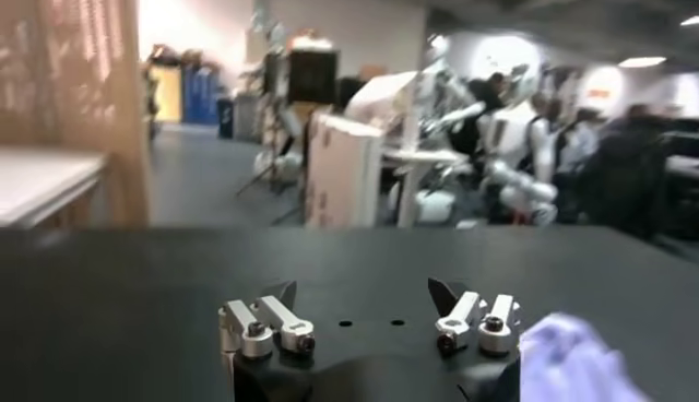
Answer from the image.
**Question:** What's the distance from my viewpoint to point (650, 374)? [m] A rough figure will do. Use a full sentence.
**Answer:** Point (650, 374) lies at roughly 0.4 meters from the camera.

**Question:** does point (530, 173) sit closer to the lens than point (142, 306) does
**Answer:** No

**Question:** Report the point-to-point distance between point (160, 16) and point (650, 374). [m] A rough figure will do. Use a full sentence.
**Answer:** The straight-line distance between point (160, 16) and point (650, 374) is 7.0 meters.

**Question:** For the log: distance between point (149, 351) and point (530, 173)? [m] A rough figure will do. Use a full sentence.
**Answer:** The distance from point (149, 351) to point (530, 173) is 2.1 meters.

**Question:** So how far away from us is point (670, 34) in this picture? [m] A rough figure will do. Use a full sentence.
**Answer:** From the viewpoint of this photo, point (670, 34) is 4.7 meters away.

**Question:** Could you work out the distance between point (670, 34) and point (142, 306)? [m] A rough figure will do. Use a full sentence.
**Answer:** Point (670, 34) and point (142, 306) are 6.6 meters apart.

**Question:** Depth to point (149, 351), please. [m] A rough figure will do. Use a full sentence.
**Answer:** Looking through the camera, point (149, 351) is about 0.3 meters away.

